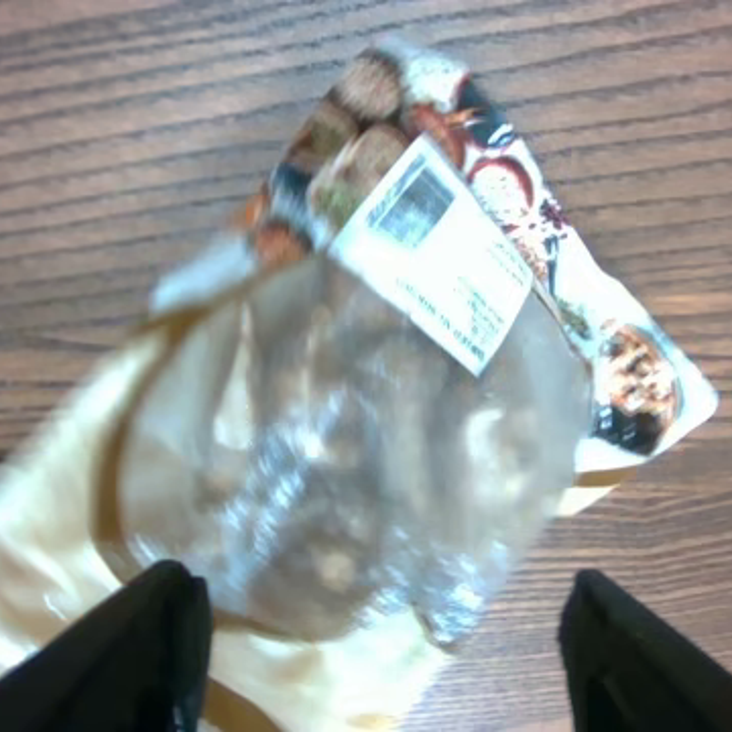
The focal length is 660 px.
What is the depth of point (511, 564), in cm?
17.6
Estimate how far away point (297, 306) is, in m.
0.16
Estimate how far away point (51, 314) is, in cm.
19.9
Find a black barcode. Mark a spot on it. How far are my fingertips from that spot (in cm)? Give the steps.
Where the fingertips would meet: pixel (372, 601), depth ≈ 9.5 cm
Black barcode: pixel (405, 216), depth ≈ 16.0 cm
Forward = object depth - fingertip depth = 16.0 - 9.5 = 6.5 cm
Right of the fingertips ≈ 0.7 cm
Down from the fingertips ≈ -7.0 cm
Straight-line distance = √(forward² + right² + down²) = √(6.5² + 0.7² + (-7.0)²) = 9.6 cm
